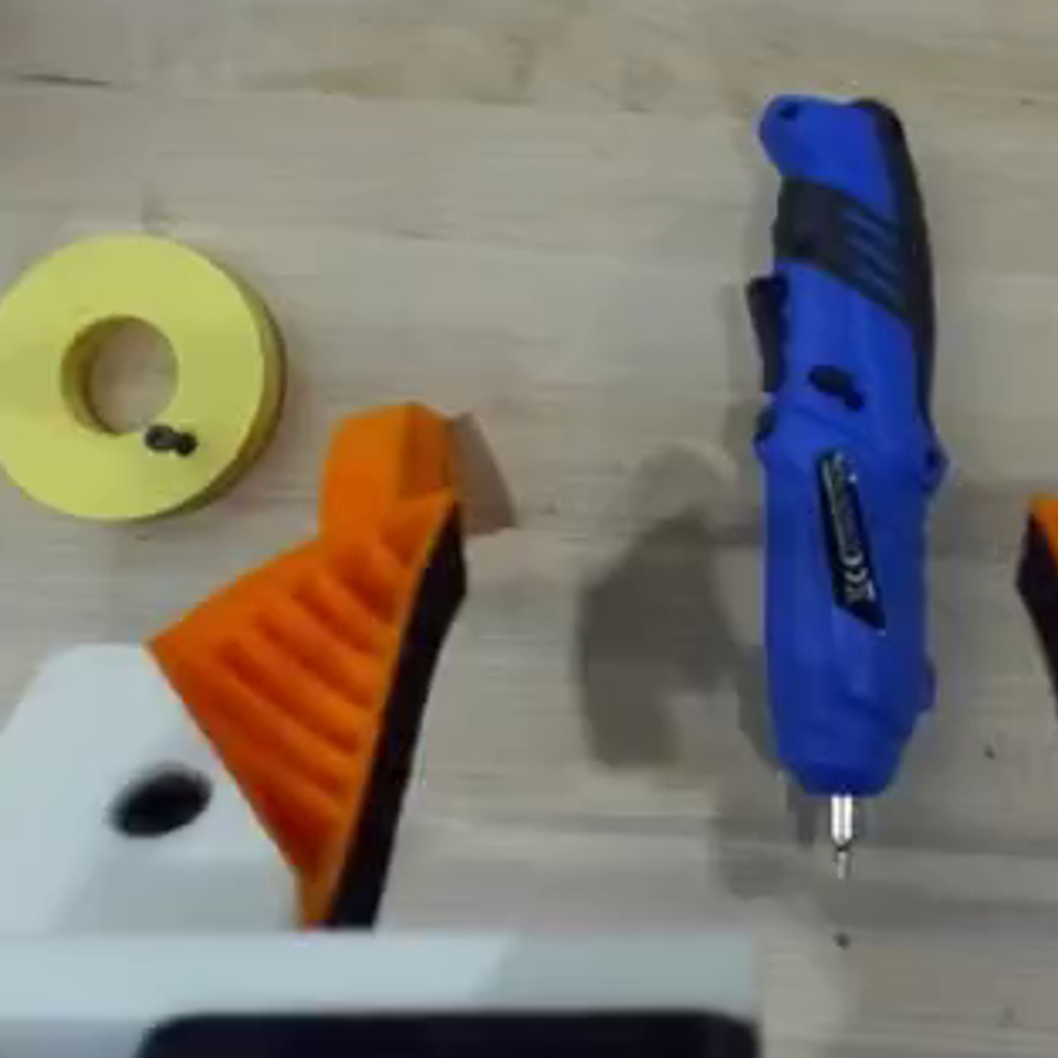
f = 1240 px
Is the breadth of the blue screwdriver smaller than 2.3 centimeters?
No.

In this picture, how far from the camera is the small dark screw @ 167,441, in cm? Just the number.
36.8

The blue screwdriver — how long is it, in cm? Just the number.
20.2

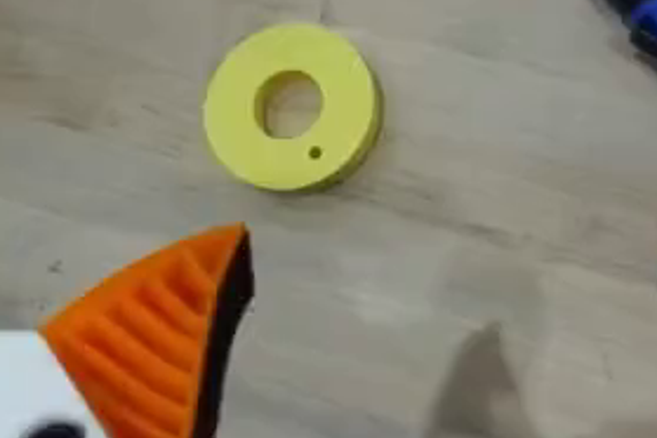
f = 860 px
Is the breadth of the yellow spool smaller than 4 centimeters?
No.

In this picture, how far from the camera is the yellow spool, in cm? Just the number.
42.8

